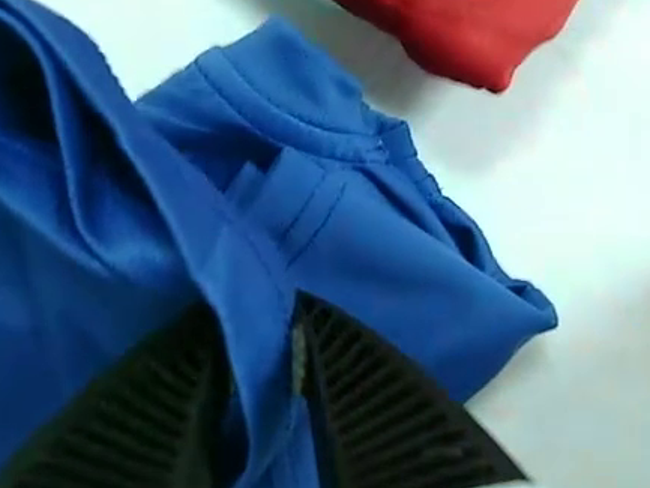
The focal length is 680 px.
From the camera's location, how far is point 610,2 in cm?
20.3

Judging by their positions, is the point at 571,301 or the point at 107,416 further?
the point at 571,301

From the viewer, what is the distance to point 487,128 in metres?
0.208

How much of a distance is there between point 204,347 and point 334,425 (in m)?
0.027

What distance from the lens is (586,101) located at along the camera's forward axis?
0.675 ft

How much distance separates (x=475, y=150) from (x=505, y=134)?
0.034ft

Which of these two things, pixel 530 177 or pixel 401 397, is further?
pixel 530 177

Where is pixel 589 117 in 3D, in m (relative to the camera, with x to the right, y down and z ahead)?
(0.080, -0.038, 0.206)

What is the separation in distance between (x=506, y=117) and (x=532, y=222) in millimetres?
33

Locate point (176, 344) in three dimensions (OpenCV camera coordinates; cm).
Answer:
(-2.5, 1.7, 11.2)

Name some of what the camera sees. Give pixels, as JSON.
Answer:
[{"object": "plain blue shirt", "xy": [51, 298]}]

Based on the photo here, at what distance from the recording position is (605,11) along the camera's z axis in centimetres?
20.3

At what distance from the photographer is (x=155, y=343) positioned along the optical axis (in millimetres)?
112

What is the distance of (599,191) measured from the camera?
208mm

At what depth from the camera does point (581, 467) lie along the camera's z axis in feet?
0.705

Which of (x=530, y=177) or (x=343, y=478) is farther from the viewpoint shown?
(x=530, y=177)

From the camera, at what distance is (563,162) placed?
0.682ft

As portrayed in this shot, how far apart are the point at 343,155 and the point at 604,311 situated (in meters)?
0.096
